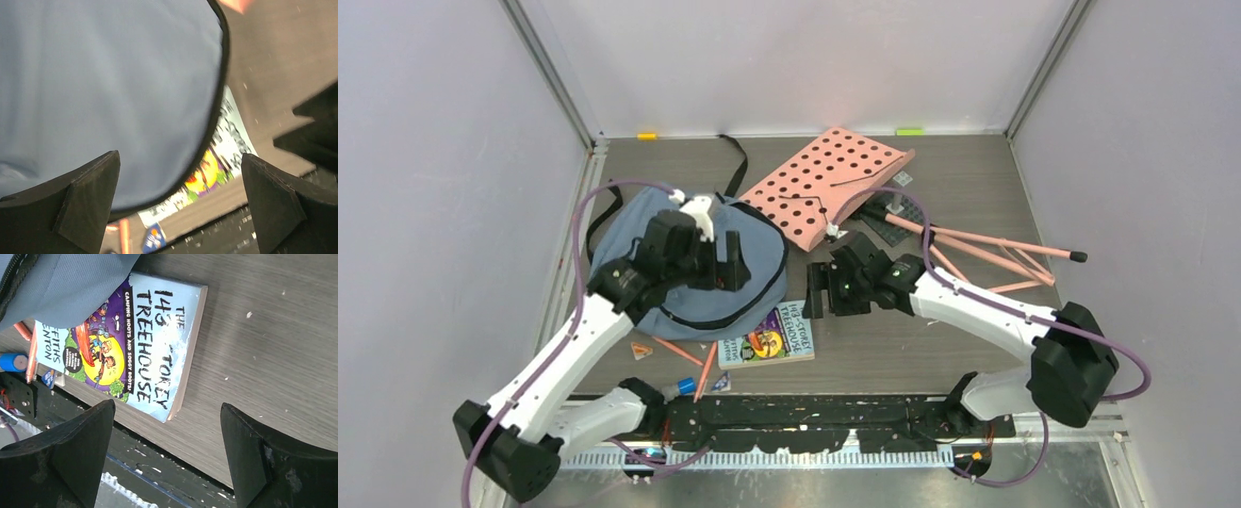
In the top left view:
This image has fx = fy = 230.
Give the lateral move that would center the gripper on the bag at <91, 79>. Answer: Left: 9.6 cm.
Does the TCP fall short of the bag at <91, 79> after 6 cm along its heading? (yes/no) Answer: Yes.
